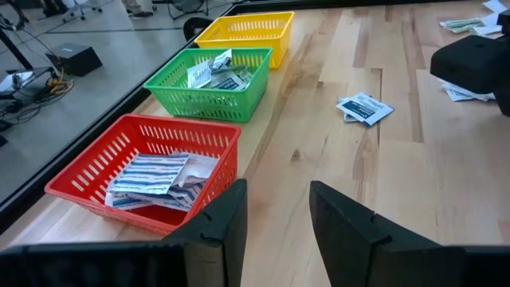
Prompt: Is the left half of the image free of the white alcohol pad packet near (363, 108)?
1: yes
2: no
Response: 1: yes

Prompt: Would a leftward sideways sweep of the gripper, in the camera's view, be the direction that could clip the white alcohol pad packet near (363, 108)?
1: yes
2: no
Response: 2: no

